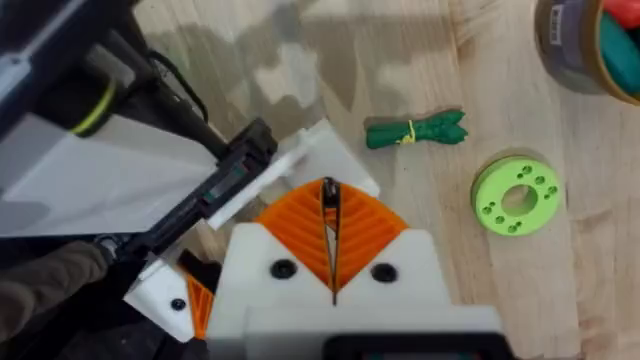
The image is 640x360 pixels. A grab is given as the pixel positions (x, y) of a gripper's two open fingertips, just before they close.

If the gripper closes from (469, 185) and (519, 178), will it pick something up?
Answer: No

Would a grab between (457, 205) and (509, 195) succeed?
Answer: Yes

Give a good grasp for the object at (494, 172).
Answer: [[461, 204], [510, 197]]

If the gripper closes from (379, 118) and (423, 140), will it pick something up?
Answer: No

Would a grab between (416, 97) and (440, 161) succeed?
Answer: Yes

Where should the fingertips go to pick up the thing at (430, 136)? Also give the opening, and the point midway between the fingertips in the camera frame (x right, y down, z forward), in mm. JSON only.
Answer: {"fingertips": [[411, 147], [413, 108]], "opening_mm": 41, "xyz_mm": [90, -47, 375]}

